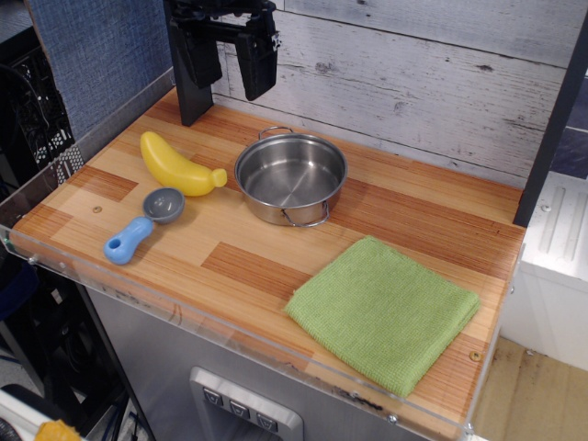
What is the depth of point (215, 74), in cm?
44.7
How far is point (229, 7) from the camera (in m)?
0.38
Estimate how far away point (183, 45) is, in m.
0.42
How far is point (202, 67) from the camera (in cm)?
43.4
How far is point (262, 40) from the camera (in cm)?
37.8
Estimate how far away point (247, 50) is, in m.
0.38
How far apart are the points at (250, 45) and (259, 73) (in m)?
0.03
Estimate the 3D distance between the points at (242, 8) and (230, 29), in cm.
2.7
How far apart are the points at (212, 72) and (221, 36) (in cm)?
4.8
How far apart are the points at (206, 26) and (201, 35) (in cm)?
0.8
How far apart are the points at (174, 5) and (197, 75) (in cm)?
5.3
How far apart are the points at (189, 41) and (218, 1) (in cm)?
5.1
